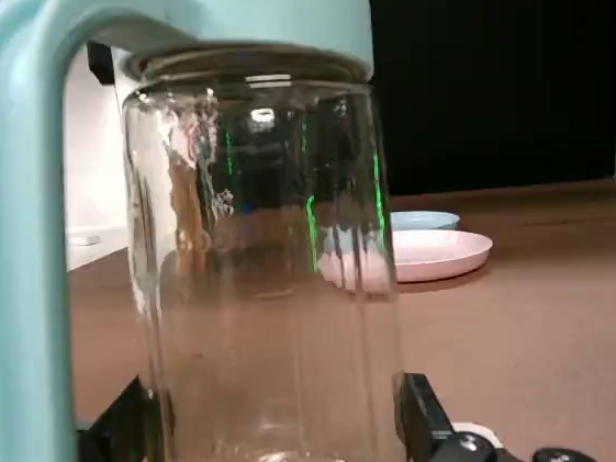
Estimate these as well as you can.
[request] Say how far the spot at pixel (600, 199) is from the spot at pixel (166, 120). Report lengths in meters.
[reply] 0.910 m.
[request] Estimate the camera's range to the spot at pixel (439, 394). Report lengths in meters.
[reply] 0.224 m.
[request] Please tell me the depth of the spot at pixel (488, 338) as seen from the camera. Report lengths in meters.
[reply] 0.282 m.
[request] The spot at pixel (505, 218) vs the spot at pixel (166, 99), which is nearer the lens?
[reply] The spot at pixel (166, 99).
